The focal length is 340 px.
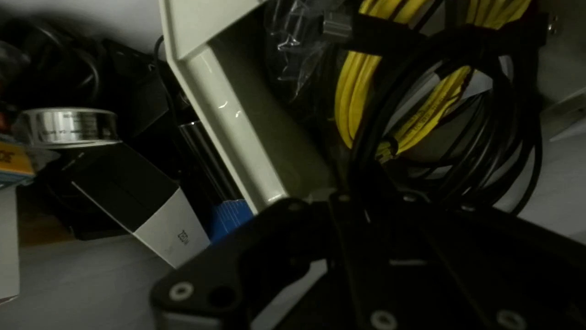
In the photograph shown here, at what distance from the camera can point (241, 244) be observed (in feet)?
0.328

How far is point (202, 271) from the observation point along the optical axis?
0.292 ft

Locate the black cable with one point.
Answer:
(373, 119)

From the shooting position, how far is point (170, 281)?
8.5cm

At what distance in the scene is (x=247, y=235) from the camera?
0.104 m

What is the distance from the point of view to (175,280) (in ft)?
0.280

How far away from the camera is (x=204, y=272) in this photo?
0.088 metres

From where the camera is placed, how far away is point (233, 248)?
0.099 m
